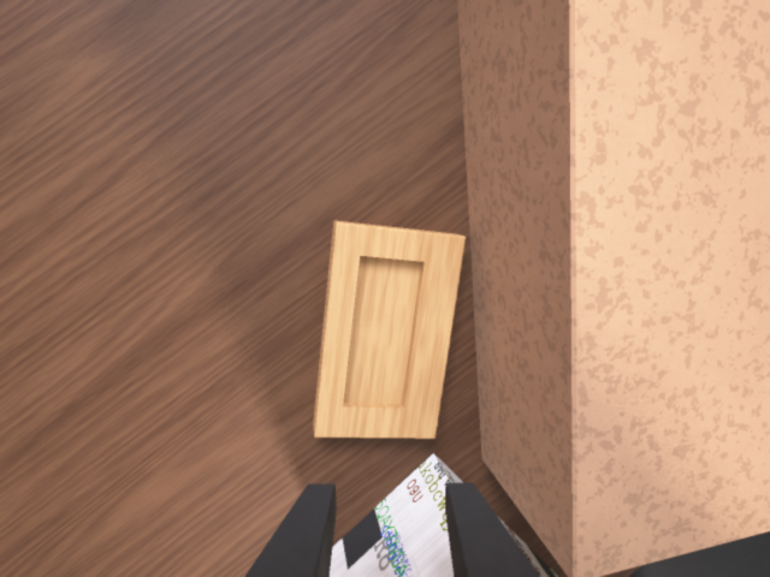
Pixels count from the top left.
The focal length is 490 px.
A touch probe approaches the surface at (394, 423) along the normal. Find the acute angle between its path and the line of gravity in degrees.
0°
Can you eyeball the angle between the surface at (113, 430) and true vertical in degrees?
90°
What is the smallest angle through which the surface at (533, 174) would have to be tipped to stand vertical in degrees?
0°
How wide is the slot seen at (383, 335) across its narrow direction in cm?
2 cm
